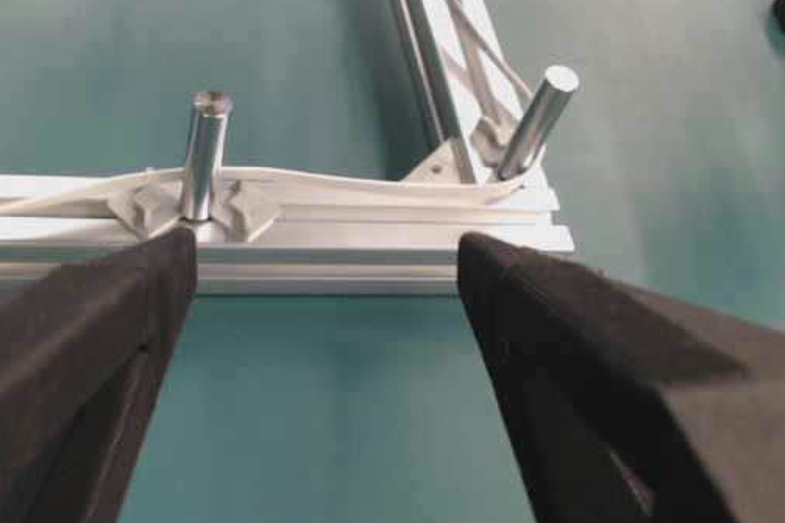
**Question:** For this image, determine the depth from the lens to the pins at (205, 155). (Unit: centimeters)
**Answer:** 32.1 centimeters or so.

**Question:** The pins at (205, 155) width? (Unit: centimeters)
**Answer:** roughly 1.2 centimeters

